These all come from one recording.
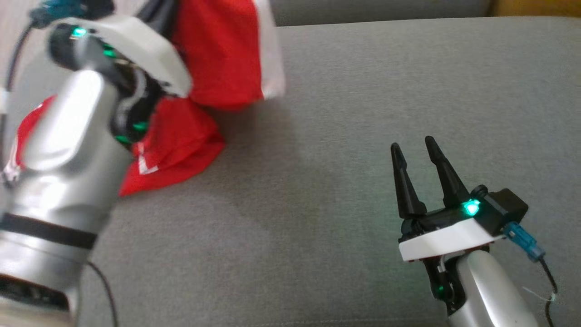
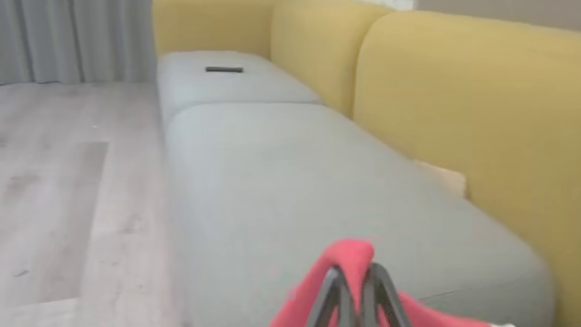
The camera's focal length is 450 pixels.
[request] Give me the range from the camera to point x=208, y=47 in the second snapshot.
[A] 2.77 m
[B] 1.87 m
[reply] [A]
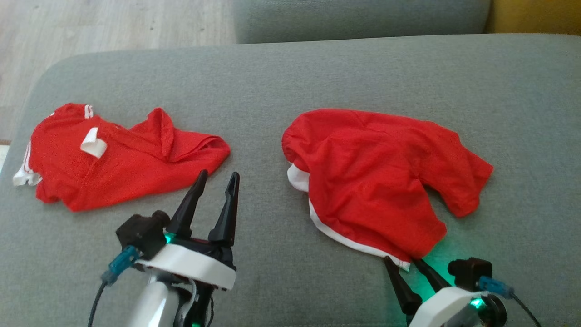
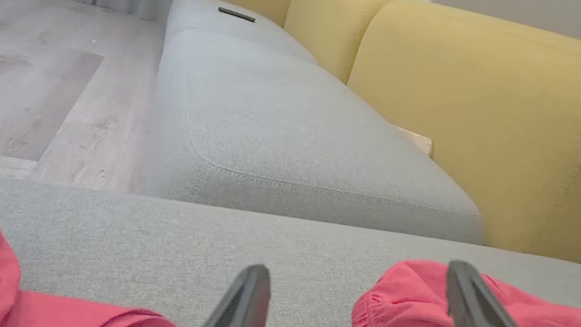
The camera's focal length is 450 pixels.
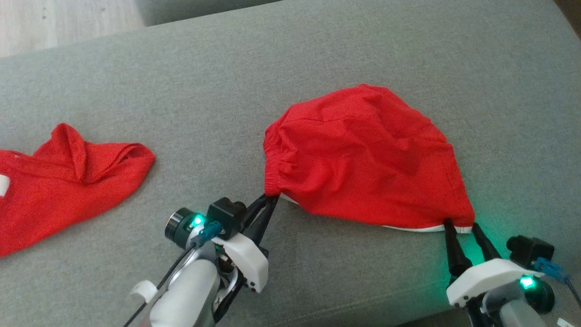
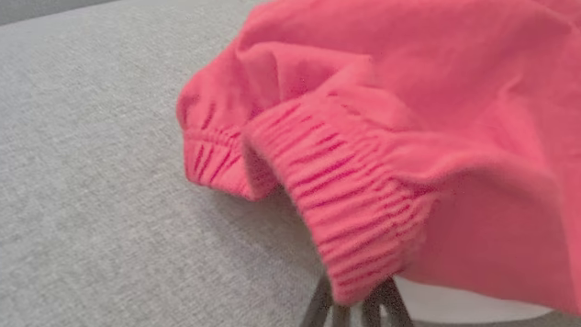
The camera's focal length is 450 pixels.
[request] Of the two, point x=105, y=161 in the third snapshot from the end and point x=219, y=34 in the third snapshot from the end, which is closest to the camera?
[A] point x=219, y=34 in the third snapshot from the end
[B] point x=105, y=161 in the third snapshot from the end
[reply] [B]
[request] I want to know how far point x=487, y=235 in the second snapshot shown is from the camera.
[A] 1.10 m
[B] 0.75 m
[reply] [B]
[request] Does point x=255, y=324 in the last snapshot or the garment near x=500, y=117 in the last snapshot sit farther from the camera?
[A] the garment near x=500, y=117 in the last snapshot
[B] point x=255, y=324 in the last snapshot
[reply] [A]
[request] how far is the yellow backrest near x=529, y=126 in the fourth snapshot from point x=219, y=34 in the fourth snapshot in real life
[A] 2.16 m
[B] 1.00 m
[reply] [B]
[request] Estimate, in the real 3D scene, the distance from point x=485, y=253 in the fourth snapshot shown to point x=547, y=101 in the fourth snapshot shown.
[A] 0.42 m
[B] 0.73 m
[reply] [A]
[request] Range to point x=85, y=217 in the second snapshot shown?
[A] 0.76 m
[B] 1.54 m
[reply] [B]
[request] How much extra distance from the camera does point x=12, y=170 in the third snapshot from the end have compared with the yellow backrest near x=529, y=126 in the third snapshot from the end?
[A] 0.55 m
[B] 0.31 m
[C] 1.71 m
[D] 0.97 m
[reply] [B]
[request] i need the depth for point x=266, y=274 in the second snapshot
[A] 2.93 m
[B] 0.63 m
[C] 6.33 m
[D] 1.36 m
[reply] [B]
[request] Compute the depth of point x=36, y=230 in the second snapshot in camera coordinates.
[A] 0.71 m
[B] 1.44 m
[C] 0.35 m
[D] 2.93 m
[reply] [B]
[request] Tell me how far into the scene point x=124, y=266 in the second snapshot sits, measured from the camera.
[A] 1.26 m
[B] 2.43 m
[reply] [A]
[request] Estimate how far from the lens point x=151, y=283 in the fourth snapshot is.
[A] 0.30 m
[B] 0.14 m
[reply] [A]
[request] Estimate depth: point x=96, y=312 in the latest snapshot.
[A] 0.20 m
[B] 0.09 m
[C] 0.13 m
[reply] [C]
